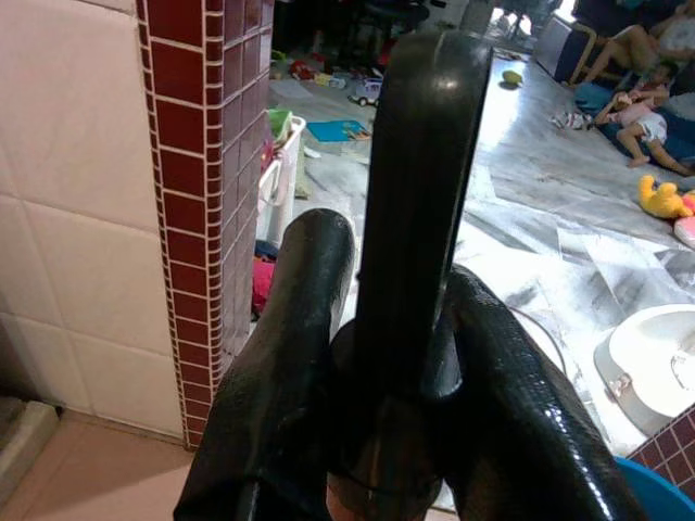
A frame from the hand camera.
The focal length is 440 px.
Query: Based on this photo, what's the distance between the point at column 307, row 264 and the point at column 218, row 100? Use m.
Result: approx 0.387m
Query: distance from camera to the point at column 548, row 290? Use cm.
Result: About 138.3cm from the camera.
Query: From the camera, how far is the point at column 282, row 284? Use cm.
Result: Its depth is about 7.7cm.
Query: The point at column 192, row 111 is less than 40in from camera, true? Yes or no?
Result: Yes
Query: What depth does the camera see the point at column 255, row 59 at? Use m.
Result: Estimated at 0.493m.
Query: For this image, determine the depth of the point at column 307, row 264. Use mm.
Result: The camera is 81mm from the point at column 307, row 264.
